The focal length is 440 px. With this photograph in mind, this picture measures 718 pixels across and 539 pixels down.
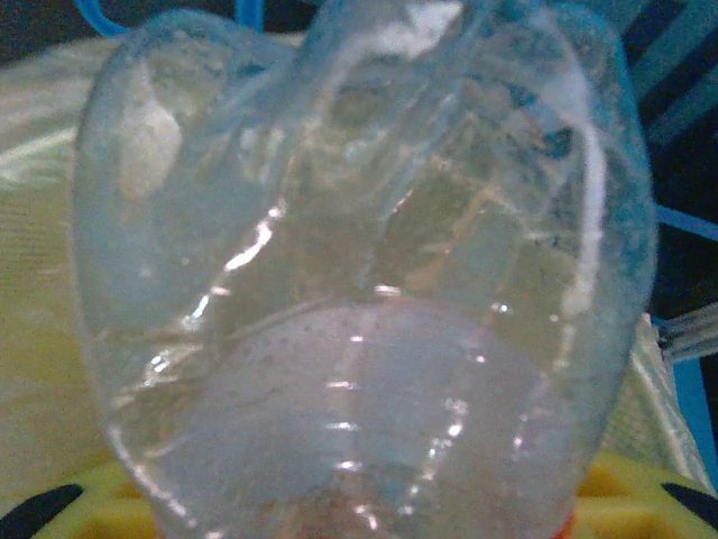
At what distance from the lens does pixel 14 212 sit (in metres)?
0.13

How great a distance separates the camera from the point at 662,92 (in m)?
0.29

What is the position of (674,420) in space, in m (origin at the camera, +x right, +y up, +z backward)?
(0.102, -0.048, -0.142)

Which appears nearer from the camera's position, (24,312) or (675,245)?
(24,312)

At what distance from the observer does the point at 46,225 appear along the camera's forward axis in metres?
0.14

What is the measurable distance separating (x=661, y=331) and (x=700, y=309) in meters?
0.05

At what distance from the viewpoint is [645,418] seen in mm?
145

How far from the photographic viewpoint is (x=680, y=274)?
0.45 metres

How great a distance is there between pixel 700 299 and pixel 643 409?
444 millimetres

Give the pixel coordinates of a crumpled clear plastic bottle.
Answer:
(359, 280)

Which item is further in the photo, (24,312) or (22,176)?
(24,312)

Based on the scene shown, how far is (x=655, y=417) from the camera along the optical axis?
14.3 centimetres

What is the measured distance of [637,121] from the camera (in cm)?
30.9

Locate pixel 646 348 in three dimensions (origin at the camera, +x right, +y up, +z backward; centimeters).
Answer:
(10.0, -2.6, -15.2)

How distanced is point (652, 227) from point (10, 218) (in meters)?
0.44

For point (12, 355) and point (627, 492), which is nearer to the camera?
point (627, 492)

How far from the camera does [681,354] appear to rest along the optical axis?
1.701ft

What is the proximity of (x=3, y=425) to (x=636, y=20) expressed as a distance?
37.7 centimetres
